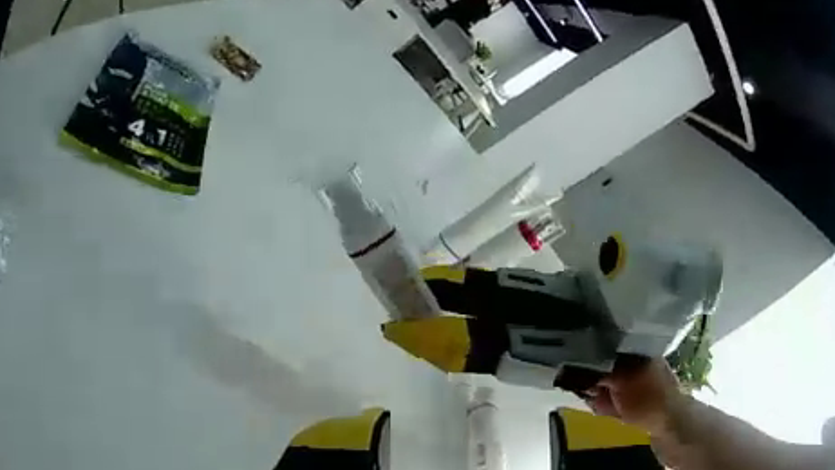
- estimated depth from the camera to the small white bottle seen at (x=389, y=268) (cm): 19
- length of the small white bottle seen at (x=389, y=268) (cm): 9
